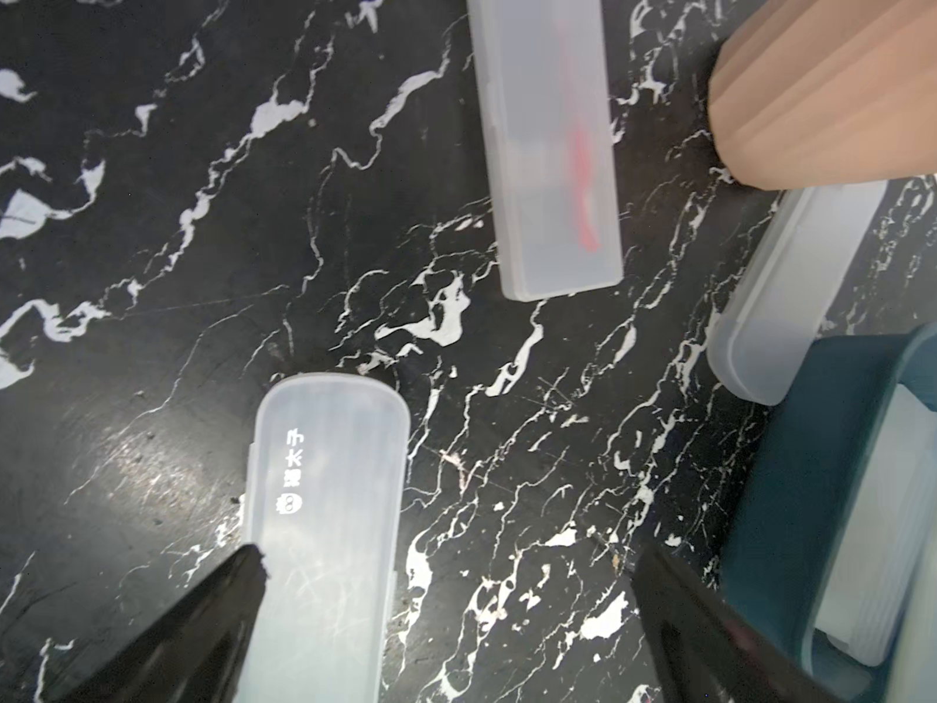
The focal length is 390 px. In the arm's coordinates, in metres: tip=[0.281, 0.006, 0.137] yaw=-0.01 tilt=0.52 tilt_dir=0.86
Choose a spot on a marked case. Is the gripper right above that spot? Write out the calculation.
Marked case: pixel (329, 517)
Where the gripper would land: (376, 432)
Offset right in the picture ~ -0.024 m
Offset up in the picture ~ -0.037 m
Picture right, in the arm's axes = (cos(yaw), sin(yaw)) = (cos(-0.01), sin(-0.01)) = (1.000, -0.010)
Picture up, in the arm's axes = (-sin(yaw), cos(yaw)) = (0.010, 1.000)
Move = offset right * picture right + offset up * picture up = -0.024 * (1.000, -0.010) + (-0.037) * (0.010, 1.000) = (-0.024, -0.037) m
Target = tip + move = (0.281, 0.006) + (-0.024, -0.037) = (0.257, -0.031) m
Distance to move = sqrt((-0.024)**2 + (-0.037)**2) = 0.044 m
Lined up (within 0.02 m)? 0.044 >= 0.02, so no
